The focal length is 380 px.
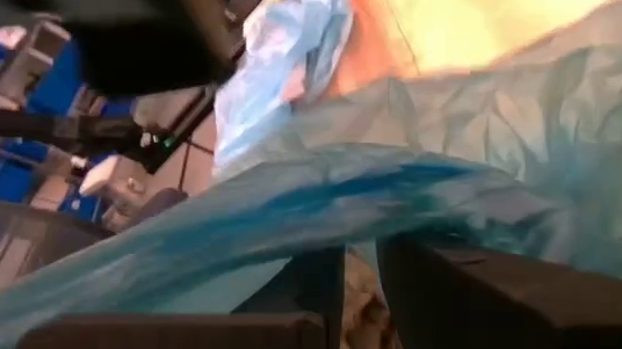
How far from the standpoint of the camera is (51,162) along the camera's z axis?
125.33 inches

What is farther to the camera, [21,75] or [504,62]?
[21,75]

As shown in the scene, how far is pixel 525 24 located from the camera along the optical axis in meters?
0.24

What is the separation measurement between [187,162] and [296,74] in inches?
108.90

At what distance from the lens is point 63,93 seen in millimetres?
3406

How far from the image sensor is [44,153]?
314.5cm

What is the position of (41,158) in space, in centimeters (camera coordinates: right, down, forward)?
(-221.9, -13.5, 313.4)

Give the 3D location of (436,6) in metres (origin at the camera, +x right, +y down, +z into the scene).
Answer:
(0.108, -0.144, 0.315)

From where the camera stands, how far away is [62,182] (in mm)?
3278

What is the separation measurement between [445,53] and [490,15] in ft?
0.13

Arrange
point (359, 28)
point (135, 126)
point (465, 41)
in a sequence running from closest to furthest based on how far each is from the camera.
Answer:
point (465, 41) → point (359, 28) → point (135, 126)

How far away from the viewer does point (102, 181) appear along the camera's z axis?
127.2 cm

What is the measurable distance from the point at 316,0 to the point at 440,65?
0.19 m

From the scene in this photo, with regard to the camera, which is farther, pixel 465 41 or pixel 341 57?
pixel 341 57

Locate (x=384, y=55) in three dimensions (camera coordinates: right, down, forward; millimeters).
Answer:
(68, -110, 341)

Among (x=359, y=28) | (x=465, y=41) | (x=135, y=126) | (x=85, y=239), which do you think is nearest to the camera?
(x=465, y=41)

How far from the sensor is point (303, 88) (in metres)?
0.37

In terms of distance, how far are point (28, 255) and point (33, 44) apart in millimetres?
3145

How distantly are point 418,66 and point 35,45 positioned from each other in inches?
171.23

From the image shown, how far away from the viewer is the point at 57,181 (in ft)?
10.68

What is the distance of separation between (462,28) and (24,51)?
433.3 cm

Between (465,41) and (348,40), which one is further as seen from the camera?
(348,40)

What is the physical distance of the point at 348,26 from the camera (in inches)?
15.18
